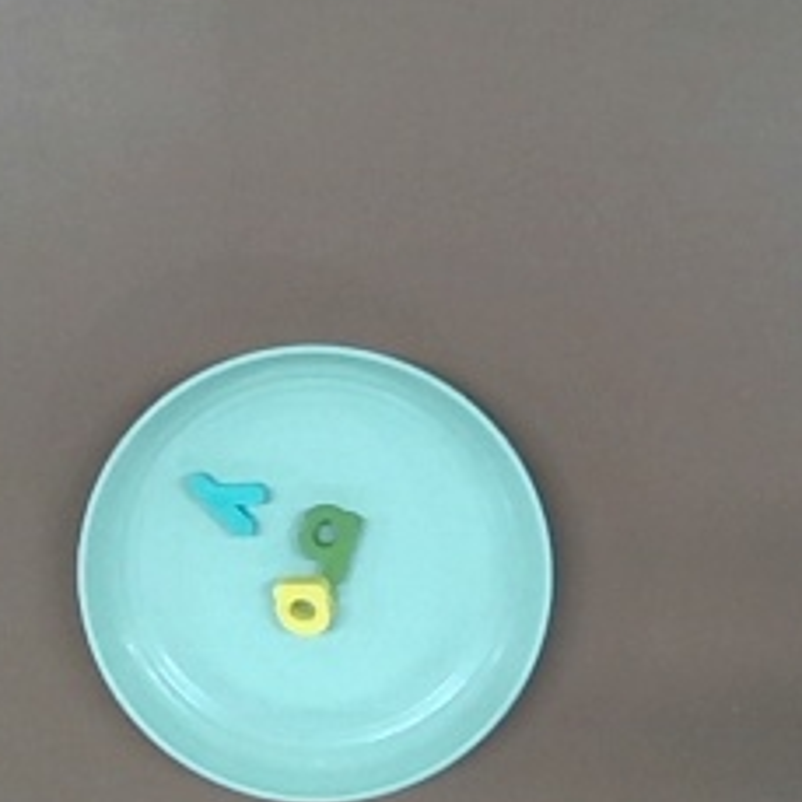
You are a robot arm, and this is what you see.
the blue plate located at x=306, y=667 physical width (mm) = 198
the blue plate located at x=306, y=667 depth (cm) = 59.5
